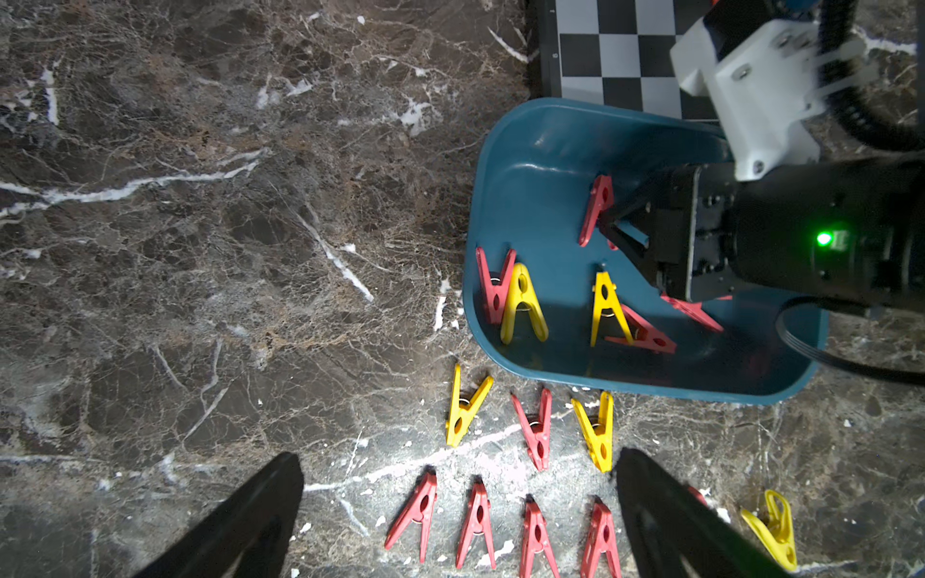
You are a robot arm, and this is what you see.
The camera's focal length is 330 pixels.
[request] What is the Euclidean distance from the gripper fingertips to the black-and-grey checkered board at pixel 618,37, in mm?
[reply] 303 millimeters
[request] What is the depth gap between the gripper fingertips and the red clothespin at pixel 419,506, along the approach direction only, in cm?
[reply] 7.9 centimeters
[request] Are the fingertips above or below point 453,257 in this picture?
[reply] below
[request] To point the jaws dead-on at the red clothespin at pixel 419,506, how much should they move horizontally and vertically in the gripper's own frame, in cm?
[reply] 2.6 centimeters to the left, then 15.7 centimeters down
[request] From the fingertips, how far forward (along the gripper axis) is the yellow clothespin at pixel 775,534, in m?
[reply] 0.086 meters
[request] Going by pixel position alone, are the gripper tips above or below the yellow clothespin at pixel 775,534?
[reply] above
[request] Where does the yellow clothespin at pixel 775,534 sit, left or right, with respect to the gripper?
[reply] right
